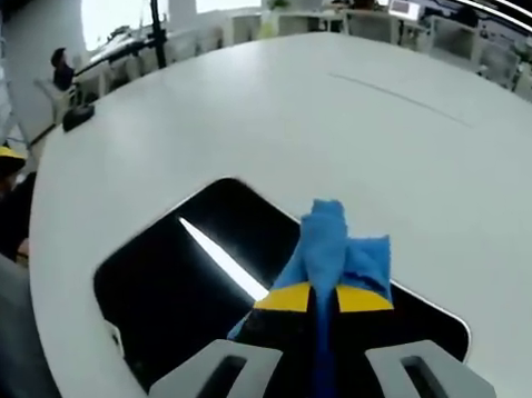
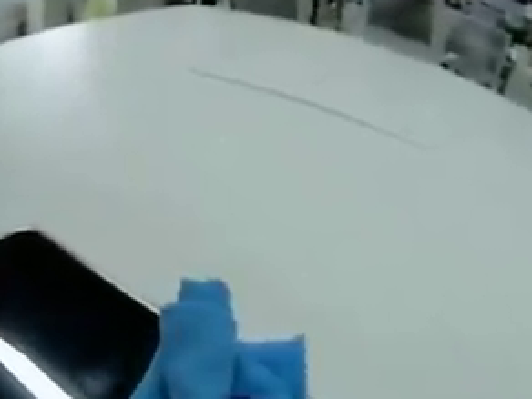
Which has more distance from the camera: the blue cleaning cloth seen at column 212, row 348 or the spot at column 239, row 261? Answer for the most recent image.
I think the spot at column 239, row 261.
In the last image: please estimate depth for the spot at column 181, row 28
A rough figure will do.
I'd estimate 73 cm.
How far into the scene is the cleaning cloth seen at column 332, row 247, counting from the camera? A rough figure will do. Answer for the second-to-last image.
That's 12 cm.
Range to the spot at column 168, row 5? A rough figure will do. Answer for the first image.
Roughly 315 cm from the viewpoint.
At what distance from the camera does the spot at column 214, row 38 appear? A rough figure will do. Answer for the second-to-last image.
Maybe 406 cm.
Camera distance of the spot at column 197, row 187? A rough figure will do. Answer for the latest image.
Its depth is about 25 cm.
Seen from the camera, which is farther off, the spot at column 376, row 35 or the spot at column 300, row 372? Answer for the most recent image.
The spot at column 376, row 35.
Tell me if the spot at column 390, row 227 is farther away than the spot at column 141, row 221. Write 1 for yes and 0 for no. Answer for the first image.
0
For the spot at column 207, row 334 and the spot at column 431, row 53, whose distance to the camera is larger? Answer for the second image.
The spot at column 431, row 53 is the farther one.
